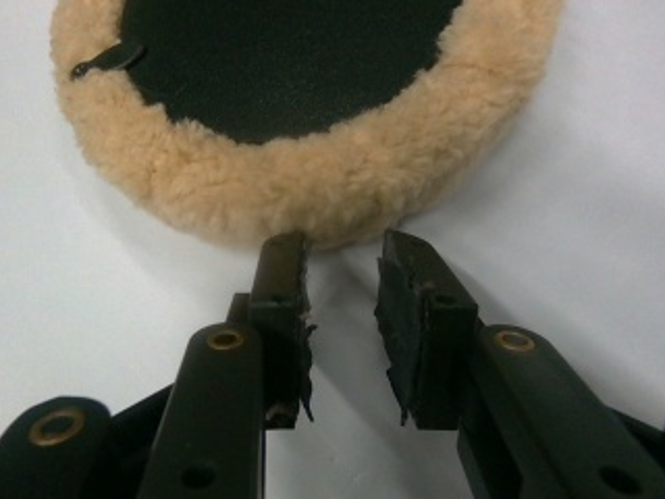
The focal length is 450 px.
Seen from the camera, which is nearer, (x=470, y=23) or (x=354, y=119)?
(x=354, y=119)

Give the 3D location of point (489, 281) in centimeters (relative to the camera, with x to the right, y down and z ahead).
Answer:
(3.8, 0.8, 11.4)

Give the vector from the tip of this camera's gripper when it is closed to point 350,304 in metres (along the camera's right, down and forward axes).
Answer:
(0.004, 0.008, 0.003)

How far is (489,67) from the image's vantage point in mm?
105

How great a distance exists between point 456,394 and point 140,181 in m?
0.088

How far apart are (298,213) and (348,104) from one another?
0.085 feet

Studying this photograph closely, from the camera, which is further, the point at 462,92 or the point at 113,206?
the point at 113,206

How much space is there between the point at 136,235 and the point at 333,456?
80mm

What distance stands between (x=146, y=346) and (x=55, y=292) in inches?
1.33

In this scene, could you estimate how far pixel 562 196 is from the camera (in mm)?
119

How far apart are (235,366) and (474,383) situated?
1.44 inches

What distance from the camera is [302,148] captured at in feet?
0.314

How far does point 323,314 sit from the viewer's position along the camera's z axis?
116mm

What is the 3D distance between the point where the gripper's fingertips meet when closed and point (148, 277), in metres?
0.053

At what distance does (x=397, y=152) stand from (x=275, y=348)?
0.048 m

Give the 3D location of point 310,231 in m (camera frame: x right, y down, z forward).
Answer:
(-0.005, -0.004, 0.097)

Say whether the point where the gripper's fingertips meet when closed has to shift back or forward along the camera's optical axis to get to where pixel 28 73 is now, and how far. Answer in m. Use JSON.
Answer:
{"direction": "forward", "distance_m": 0.038}

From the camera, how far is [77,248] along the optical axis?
5.02 inches

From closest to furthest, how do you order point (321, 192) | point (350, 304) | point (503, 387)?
1. point (503, 387)
2. point (321, 192)
3. point (350, 304)

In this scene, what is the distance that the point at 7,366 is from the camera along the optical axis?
11.8cm

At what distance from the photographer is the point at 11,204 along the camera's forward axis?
13.4 centimetres

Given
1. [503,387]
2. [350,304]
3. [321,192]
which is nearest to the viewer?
[503,387]

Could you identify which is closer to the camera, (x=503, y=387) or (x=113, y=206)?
(x=503, y=387)

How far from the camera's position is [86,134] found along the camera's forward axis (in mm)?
117

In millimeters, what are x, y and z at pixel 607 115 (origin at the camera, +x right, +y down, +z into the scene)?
(73, -36, 125)

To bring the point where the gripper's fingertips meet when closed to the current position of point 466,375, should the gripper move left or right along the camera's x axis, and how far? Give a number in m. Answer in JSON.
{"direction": "right", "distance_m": 0.021}

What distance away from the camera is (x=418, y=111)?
106mm
